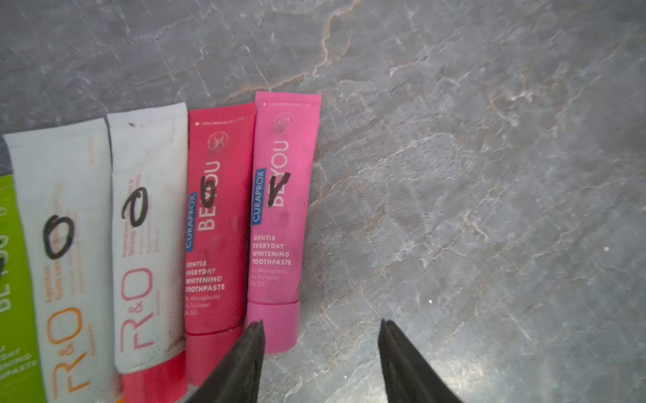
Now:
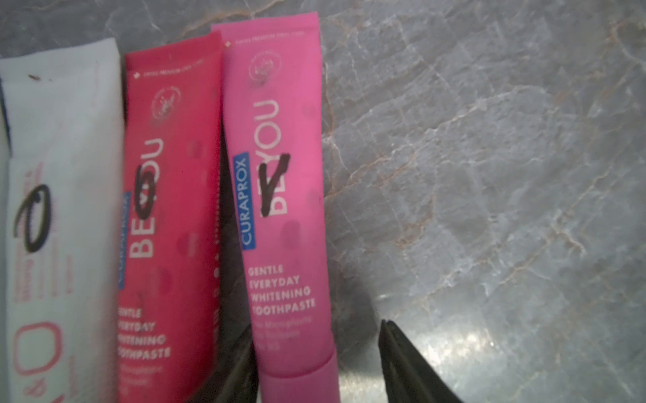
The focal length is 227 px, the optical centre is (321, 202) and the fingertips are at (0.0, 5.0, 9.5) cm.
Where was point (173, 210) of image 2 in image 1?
[226, 202]
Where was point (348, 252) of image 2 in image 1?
[330, 237]
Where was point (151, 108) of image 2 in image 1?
[207, 143]
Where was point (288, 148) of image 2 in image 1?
[290, 169]
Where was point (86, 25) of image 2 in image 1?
[165, 93]
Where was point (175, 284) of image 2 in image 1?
[228, 246]
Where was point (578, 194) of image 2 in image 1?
[479, 200]
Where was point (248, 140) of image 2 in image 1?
[267, 161]
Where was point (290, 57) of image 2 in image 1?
[300, 118]
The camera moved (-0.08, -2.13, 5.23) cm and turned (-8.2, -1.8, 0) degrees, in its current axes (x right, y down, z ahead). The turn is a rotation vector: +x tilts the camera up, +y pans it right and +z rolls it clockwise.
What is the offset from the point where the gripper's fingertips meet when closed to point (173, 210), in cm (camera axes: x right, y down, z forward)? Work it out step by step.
Same point in image 1: (226, 202)
Lens distortion: small
Without the rotation = (226, 202) rotated by (8.2, 1.8, 0) degrees = (233, 169)
Parallax in x = 233 − 173 = 60 px
Pixels from centre = 233 − 321 = -88 px
Depth = (focal length × move right − pixels from centre × move ahead) ÷ parallax = (227 × (-0.08) − (-88) × 5.23) ÷ 60 = (-18.16 − (-460.24)) ÷ 60 = 442.08 ÷ 60 = 7.4 cm
Right of the camera = (x − centre x) × depth ÷ focal length = (173 − 321) × 7.4 ÷ 227 = -4.8 cm
Down from the camera = (y − centre y) × depth ÷ focal length = (210 − 202) × 7.4 ÷ 227 = 0.3 cm
Offset = (right, down, depth) − fingertips = (-4.8, 0.3, 7.4) − (0.0, 5.0, 9.5) = (-4.8, -4.7, -2.1) cm
Between the fingers? no
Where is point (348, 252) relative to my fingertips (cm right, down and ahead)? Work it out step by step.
Same point in image 1: (330, 237)
Lens distortion: small
Without the rotation = (330, 237) rotated by (8.2, 1.8, 0) degrees = (337, 204)
Parallax in y = 204 − 252 = -48 px
Pixels from centre = 204 − 202 = 2 px
Depth = (focal length × move down − pixels from centre × move ahead) ÷ parallax = (227 × (-2.13) − 2 × 5.23) ÷ (-48) = (-483.51 − 10.46) ÷ (-48) = -493.97 ÷ (-48) = 10.3 cm
Right of the camera ≈ 1.3 cm
Down from the camera ≈ 2.1 cm
Offset = (right, down, depth) − fingertips = (1.3, 2.1, 10.3) − (0.0, 5.0, 9.5) = (1.3, -2.9, 0.8) cm
Between the fingers? no
